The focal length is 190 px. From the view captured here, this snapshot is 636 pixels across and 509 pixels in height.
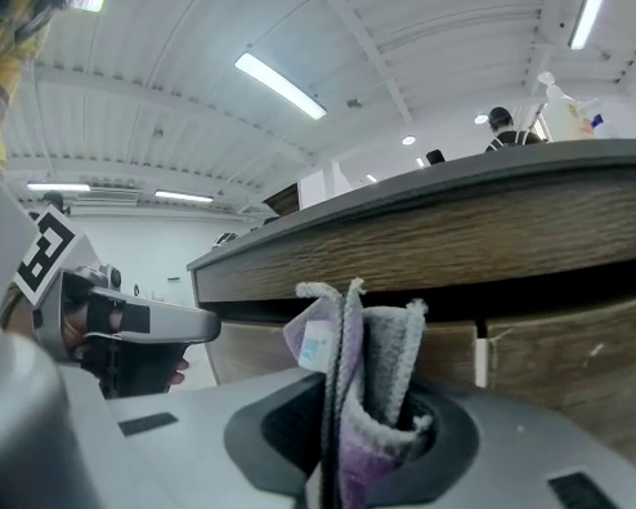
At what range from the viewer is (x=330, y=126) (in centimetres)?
275.0

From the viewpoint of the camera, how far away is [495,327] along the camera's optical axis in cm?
7.7

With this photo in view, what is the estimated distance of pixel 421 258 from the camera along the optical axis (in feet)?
0.33

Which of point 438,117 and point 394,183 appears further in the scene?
point 438,117

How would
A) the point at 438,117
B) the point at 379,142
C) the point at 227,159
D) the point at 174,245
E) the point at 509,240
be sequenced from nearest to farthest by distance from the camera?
the point at 509,240 → the point at 438,117 → the point at 379,142 → the point at 227,159 → the point at 174,245

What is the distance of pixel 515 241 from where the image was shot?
0.222ft

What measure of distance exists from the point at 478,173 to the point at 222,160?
13.091ft

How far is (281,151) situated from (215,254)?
10.743 feet

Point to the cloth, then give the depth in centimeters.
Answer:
(383, 345), 7.6 centimeters

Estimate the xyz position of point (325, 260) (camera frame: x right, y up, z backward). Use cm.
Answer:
(0.5, -0.5, -14.2)

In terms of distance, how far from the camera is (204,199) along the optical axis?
377.6 cm

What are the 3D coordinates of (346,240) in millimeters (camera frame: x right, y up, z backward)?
(19, 10, -130)

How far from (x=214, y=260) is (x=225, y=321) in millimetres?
83

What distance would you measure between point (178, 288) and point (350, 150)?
15.471 ft

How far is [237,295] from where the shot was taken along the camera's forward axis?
221 mm

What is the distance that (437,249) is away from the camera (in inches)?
3.72

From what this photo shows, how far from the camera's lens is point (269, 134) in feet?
9.17

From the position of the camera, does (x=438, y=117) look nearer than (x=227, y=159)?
Yes
